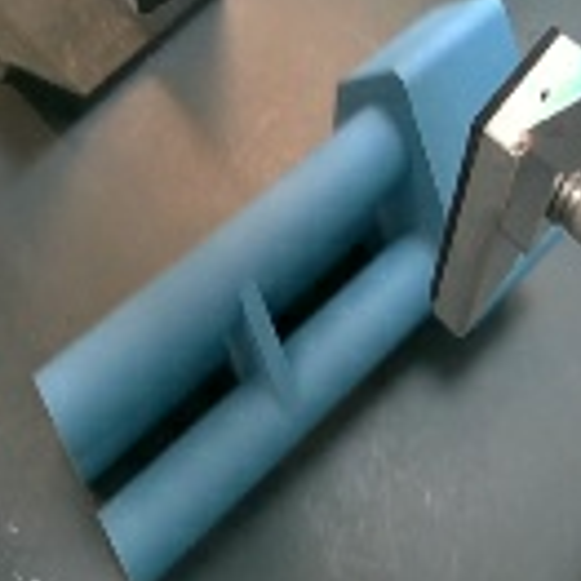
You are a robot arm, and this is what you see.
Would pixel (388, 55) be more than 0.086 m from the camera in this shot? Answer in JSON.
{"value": true}

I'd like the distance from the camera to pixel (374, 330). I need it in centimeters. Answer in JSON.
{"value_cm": 19.6}

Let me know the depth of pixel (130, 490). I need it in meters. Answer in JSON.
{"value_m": 0.175}

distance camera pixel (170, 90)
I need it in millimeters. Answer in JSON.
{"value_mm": 267}

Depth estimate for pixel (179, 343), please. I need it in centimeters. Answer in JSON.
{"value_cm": 16.9}

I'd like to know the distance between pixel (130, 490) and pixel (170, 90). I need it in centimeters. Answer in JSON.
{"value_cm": 13.3}

